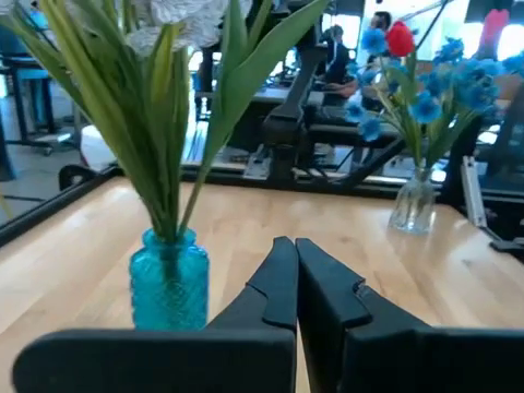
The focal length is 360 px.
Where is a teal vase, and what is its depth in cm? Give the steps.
Location: (168, 266)
Edge pixels: (131, 280), (207, 280)
Size in pixels = 207 - 131 = 76 px
True size ≈ 5.2 cm
Distance = focal length * true size / size in pixels = 360 * 5.2 / 76 = 24.6 cm
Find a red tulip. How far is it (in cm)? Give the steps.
Location: (400, 36)
Edge pixels: (393, 27), (407, 54)
Size in pixels = sqrt((407 - 393)^2 + (54 - 27)^2) = 30 px
True size ≈ 4.1 cm
Distance = focal length * true size / size in pixels = 360 * 4.1 / 30 = 49.2 cm
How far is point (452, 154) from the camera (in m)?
0.73
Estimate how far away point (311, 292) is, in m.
0.08
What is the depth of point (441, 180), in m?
0.75
